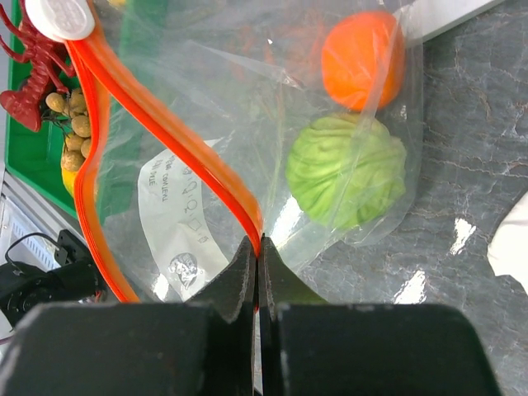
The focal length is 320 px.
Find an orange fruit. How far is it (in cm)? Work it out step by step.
Location: (364, 49)
Endpoints: (322, 61), (404, 61)
Apparent size = 404 − 322 = 82 px
Real size ≈ 6.2 cm
Depth = focal length × real size ÷ apparent size = 320 × 6.2 ÷ 82 = 24.2 cm
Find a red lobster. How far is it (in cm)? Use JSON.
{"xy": [46, 54], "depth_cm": 40.7}
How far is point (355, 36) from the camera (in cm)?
23.9
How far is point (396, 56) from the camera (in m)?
0.235
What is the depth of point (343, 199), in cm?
24.9
